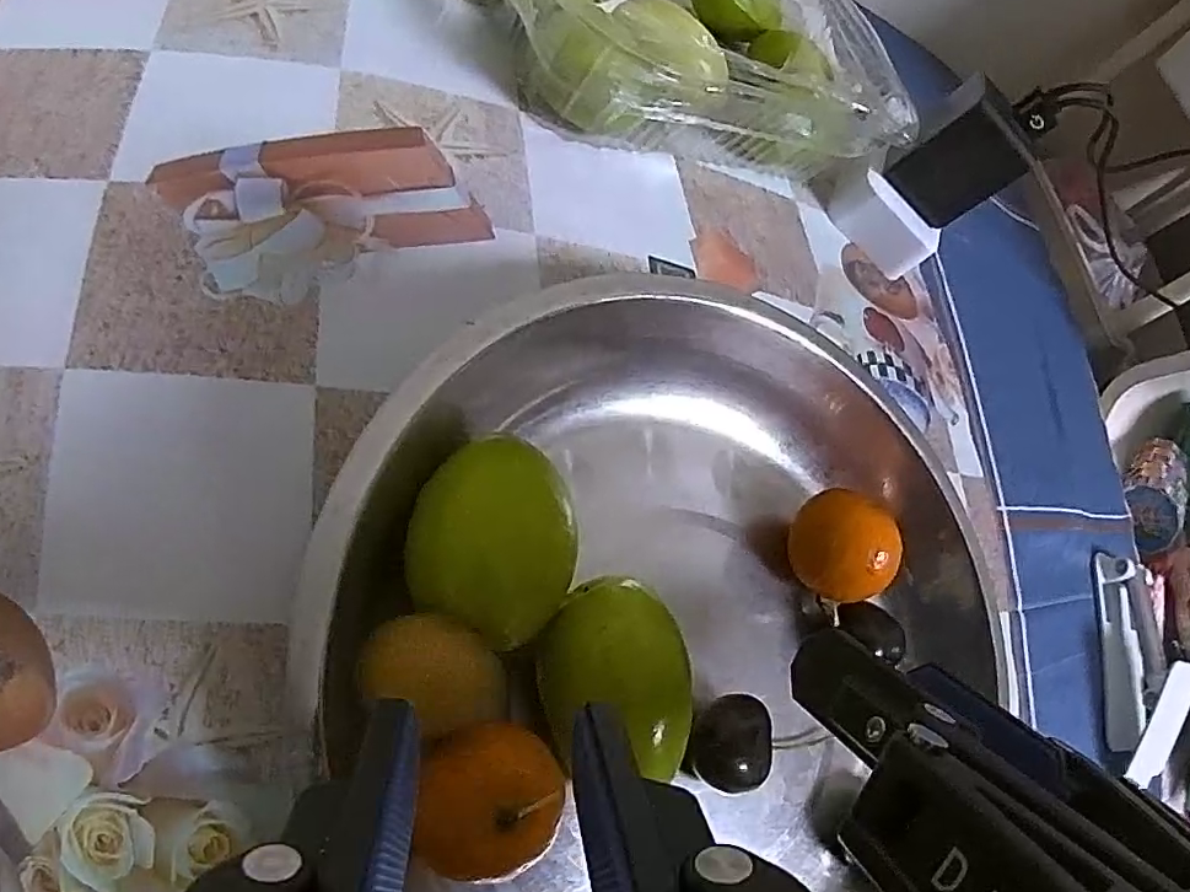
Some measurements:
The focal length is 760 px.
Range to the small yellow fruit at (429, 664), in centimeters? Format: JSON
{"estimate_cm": 15.8}

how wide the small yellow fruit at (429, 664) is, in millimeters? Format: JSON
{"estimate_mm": 30}

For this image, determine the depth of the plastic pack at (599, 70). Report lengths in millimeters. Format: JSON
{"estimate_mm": 220}

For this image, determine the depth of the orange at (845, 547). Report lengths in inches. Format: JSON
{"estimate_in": 8.1}

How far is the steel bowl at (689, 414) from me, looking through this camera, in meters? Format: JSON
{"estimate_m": 0.228}

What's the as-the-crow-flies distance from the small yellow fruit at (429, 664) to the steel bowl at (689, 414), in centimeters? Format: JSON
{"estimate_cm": 12.1}

